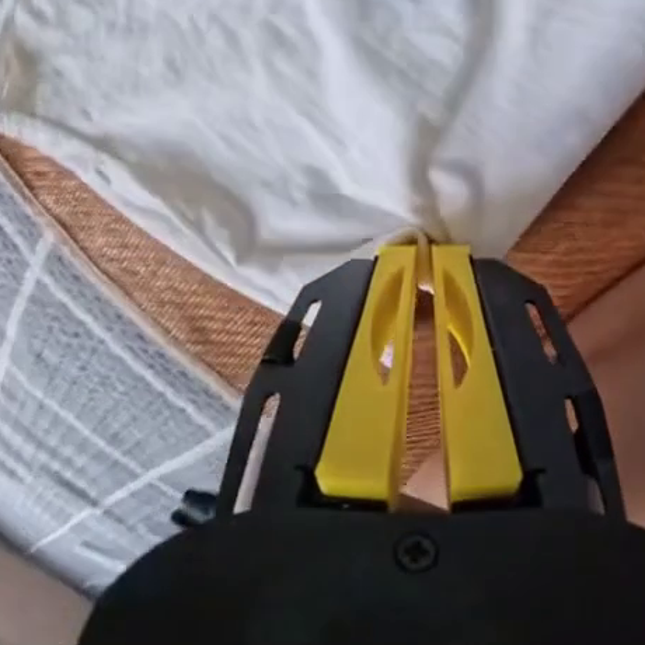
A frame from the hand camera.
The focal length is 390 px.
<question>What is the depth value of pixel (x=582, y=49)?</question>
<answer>0.141 m</answer>
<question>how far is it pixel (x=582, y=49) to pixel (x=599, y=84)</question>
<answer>0.023 m</answer>
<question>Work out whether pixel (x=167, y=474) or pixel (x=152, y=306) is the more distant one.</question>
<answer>Pixel (x=167, y=474)</answer>
